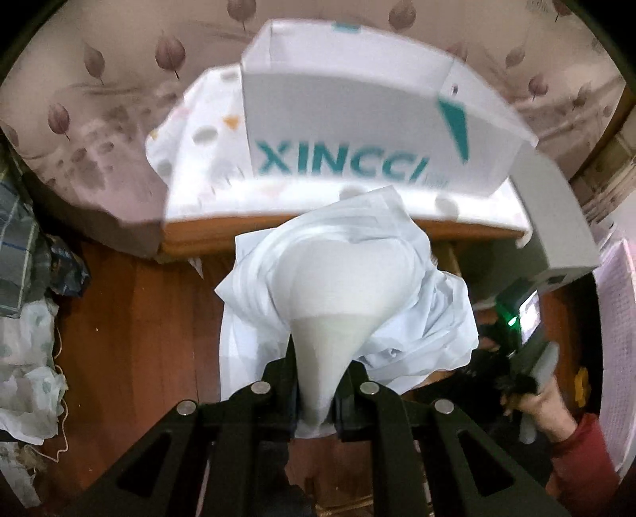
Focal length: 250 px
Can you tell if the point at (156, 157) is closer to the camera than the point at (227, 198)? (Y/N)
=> N
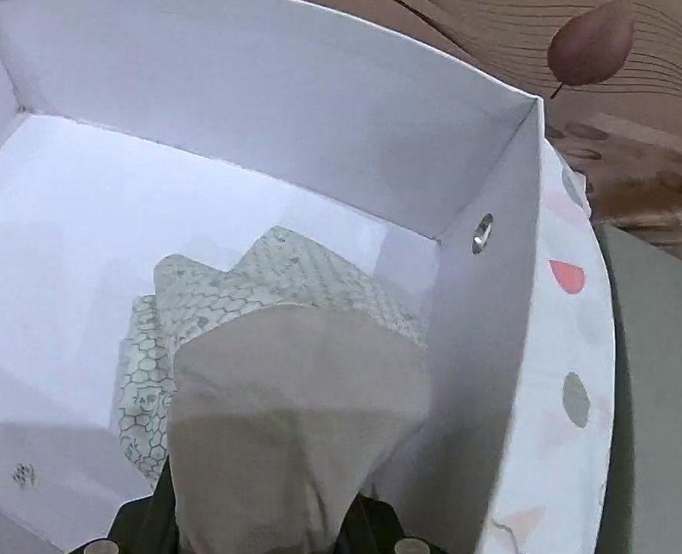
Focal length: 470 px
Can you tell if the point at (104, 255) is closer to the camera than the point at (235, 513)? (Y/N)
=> N
